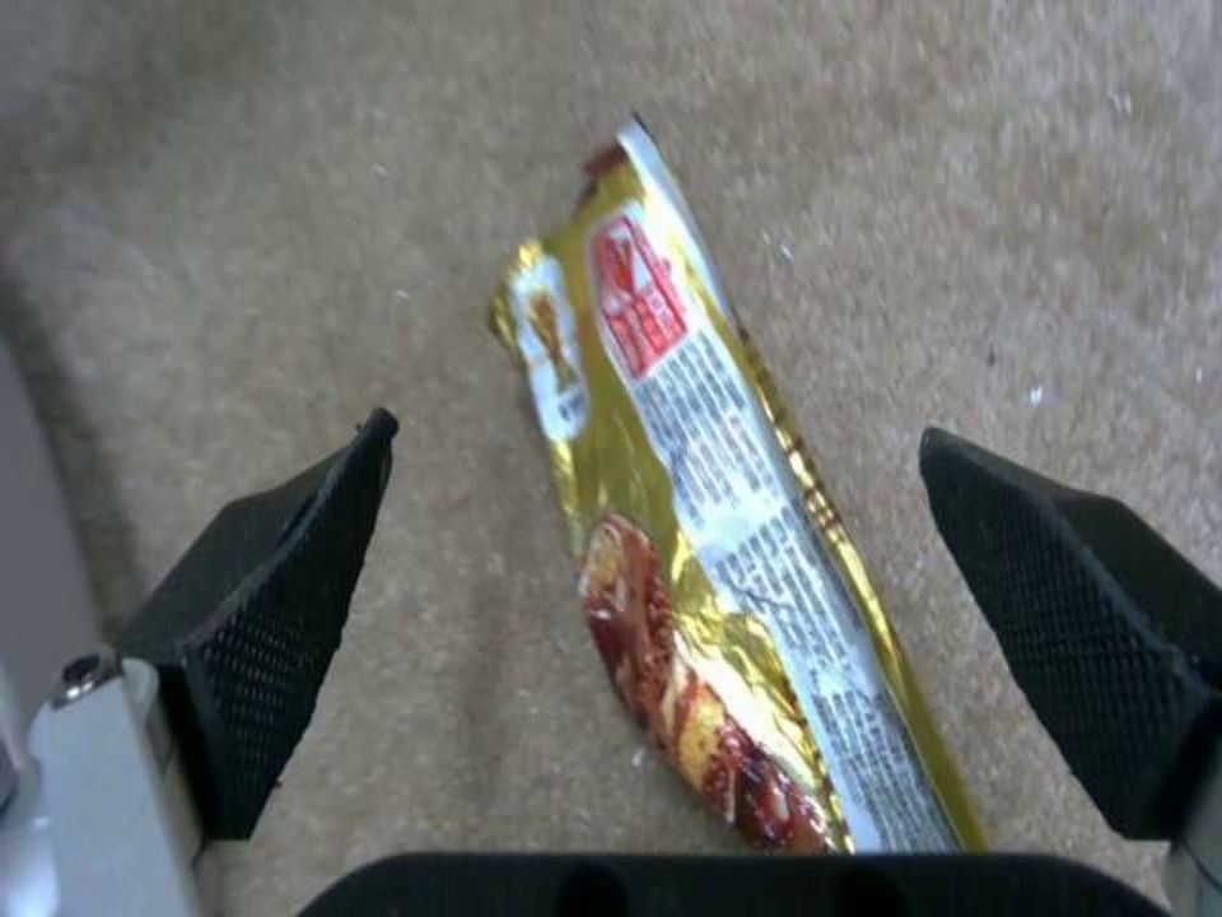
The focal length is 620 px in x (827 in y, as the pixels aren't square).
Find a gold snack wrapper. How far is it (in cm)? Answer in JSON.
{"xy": [745, 638], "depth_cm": 18.0}
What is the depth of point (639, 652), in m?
0.185
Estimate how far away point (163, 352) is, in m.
0.229
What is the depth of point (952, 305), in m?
0.199
